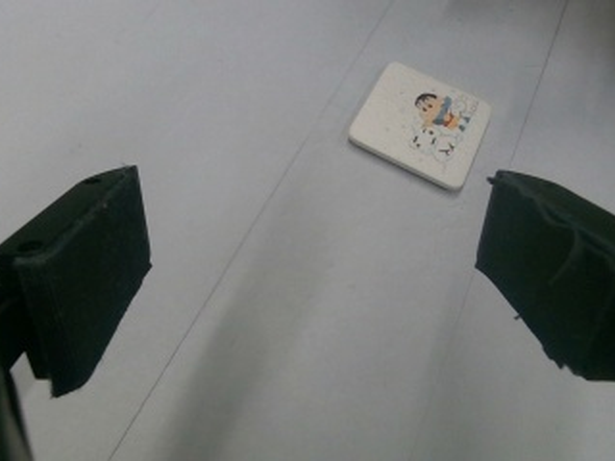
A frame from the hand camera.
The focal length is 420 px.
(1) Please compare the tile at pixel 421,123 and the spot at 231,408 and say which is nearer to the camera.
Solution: the spot at 231,408
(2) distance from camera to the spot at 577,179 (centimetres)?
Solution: 20.8 centimetres
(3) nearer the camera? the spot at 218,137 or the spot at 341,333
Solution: the spot at 341,333
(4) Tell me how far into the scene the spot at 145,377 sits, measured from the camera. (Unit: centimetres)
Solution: 14.6 centimetres
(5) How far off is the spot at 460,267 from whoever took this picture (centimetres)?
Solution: 18.1 centimetres
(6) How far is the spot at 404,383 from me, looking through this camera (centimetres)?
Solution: 15.8 centimetres
